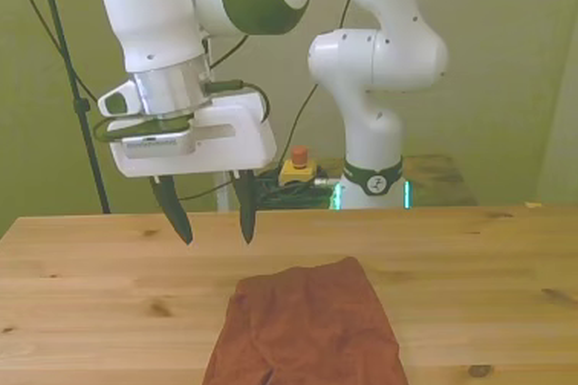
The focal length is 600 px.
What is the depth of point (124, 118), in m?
0.680
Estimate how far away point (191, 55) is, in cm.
62.6
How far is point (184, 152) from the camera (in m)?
0.683
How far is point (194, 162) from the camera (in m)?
0.685
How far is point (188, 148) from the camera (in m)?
0.679
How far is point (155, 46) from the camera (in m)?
0.607
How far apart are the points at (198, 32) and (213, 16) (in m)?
0.036
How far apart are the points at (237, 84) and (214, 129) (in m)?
0.055
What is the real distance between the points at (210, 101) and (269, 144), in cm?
7.9
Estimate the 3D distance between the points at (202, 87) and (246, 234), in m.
0.179
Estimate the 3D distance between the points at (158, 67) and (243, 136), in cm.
11.1
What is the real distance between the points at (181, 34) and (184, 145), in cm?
12.1
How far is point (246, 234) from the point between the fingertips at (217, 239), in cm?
5.0
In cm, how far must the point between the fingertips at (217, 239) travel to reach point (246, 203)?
7.3
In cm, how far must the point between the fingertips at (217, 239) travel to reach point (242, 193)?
8.9
